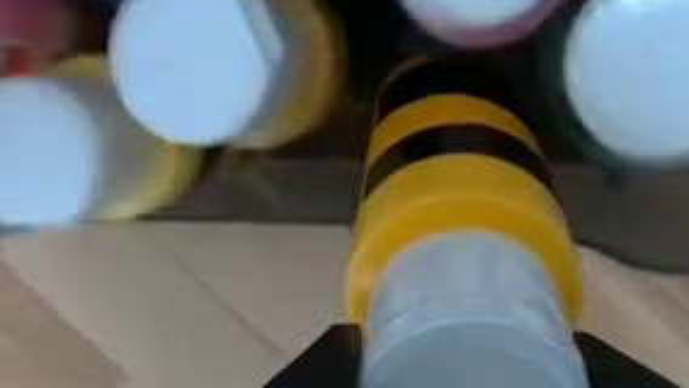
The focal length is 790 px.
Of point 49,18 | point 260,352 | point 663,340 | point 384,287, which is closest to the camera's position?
point 384,287

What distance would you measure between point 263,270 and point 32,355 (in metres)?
0.088

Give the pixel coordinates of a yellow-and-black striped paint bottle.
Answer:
[459,185]

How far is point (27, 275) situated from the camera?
26.1cm

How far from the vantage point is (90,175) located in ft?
0.441

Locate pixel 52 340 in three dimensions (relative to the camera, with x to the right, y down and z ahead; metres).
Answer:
(-0.096, 0.049, 0.263)

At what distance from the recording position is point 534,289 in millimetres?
90

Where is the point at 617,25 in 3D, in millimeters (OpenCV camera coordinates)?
(40, -24, 113)

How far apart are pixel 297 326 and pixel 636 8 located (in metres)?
0.158

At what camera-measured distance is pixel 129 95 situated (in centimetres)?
13.3

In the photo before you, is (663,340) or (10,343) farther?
(10,343)

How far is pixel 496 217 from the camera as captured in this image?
0.102 metres

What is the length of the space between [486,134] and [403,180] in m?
0.017

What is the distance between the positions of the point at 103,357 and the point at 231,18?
16.7 cm

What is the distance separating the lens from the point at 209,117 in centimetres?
13.2

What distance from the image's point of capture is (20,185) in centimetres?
13.7

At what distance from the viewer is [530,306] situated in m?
0.086

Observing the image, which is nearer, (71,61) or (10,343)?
(71,61)
